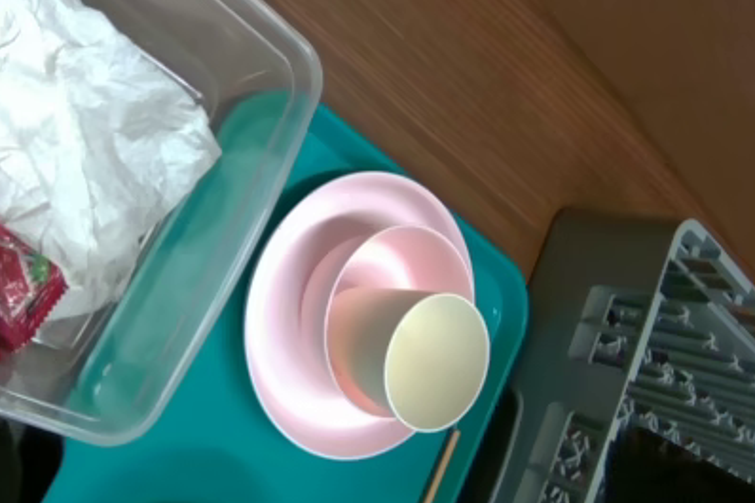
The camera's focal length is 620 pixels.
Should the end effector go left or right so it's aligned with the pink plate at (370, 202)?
right
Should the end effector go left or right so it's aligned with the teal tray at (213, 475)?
left
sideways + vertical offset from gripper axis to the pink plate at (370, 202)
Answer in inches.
right: 1.4 in, then down: 3.5 in
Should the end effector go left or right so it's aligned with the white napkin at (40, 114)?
left
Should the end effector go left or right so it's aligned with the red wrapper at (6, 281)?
left
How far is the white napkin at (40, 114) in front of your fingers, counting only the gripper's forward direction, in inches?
7.7 in
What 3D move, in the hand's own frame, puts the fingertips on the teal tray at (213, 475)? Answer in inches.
left: 2.4 in, then down: 8.7 in, then forward: 7.7 in
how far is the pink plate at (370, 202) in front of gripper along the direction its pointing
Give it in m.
0.304 m
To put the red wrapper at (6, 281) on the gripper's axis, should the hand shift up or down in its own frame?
down
